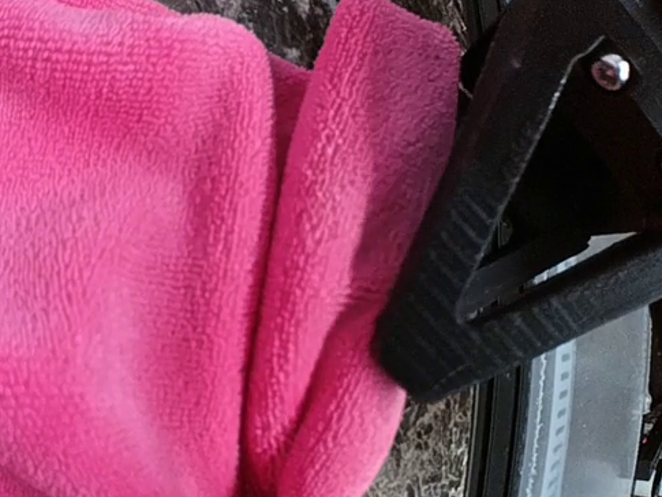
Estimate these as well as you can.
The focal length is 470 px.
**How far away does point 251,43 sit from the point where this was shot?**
8.4 cm

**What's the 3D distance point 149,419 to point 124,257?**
2.9 cm

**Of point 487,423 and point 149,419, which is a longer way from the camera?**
point 487,423

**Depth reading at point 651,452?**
51.5 cm

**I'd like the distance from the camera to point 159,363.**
7.8 cm

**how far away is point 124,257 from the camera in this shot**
7.4 cm

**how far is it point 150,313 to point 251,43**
5.4 cm

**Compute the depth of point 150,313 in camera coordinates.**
7.8 cm

